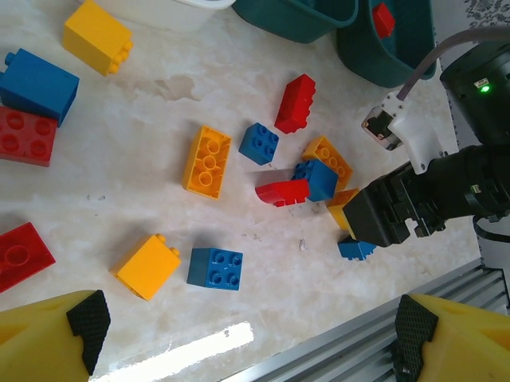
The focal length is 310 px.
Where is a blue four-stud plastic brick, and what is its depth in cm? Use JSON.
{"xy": [215, 268], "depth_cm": 25.4}
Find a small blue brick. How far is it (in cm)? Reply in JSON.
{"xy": [36, 87], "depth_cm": 21.0}
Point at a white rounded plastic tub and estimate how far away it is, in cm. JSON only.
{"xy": [176, 15], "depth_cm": 26.8}
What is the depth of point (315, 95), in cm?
41.1
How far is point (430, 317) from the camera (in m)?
0.08
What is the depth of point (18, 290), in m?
0.21
